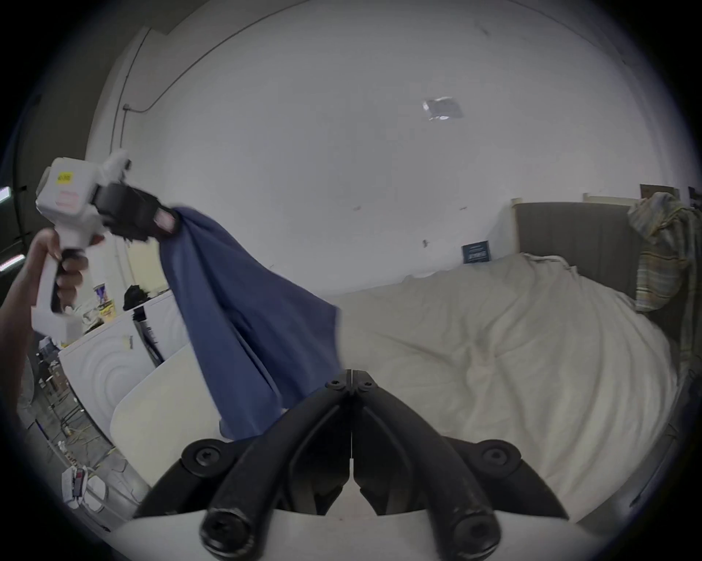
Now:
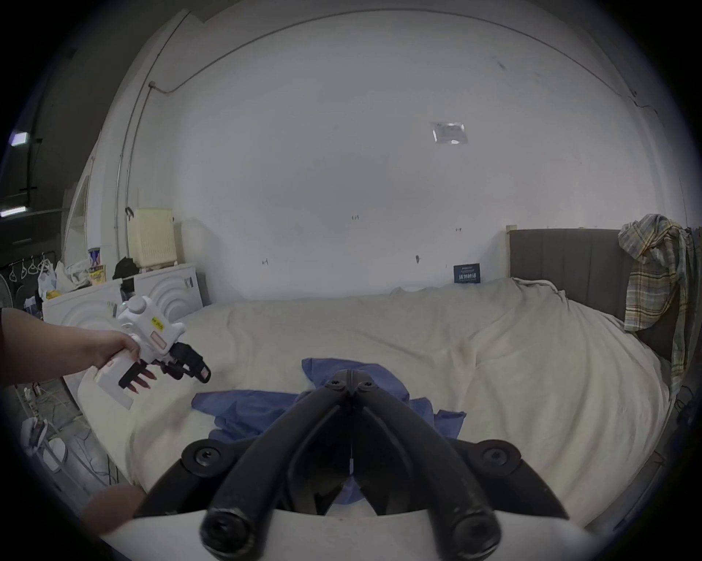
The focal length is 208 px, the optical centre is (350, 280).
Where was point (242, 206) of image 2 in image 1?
[240, 212]
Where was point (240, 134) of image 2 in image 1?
[225, 140]
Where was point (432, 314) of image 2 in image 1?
[446, 303]
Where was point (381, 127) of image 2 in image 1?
[370, 112]
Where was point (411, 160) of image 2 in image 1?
[406, 143]
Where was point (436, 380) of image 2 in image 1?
[456, 379]
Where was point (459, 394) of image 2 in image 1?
[479, 392]
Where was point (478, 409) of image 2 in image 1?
[498, 406]
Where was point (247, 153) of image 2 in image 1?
[236, 158]
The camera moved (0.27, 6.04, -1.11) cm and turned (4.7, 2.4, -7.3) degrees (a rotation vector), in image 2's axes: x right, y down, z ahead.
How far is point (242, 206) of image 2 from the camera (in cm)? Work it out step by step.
In image 1: (240, 212)
Lens distortion: too large to triangulate
Estimated depth ≈ 129.7 cm
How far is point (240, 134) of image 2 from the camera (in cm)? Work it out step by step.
In image 1: (225, 140)
Lens distortion: too large to triangulate
Estimated depth ≈ 119.5 cm
